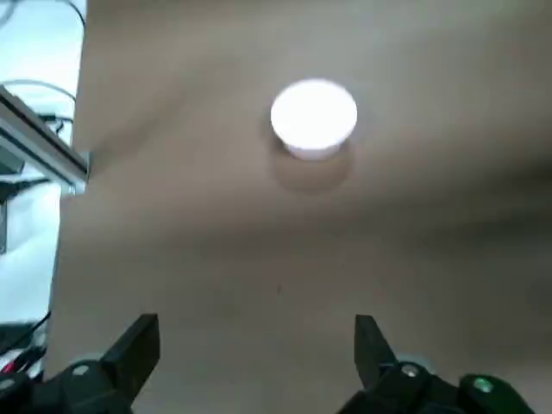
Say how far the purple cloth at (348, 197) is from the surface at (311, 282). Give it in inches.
not in frame
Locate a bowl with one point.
(314, 118)
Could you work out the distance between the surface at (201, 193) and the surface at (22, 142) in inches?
8.8
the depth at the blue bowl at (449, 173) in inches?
not in this picture
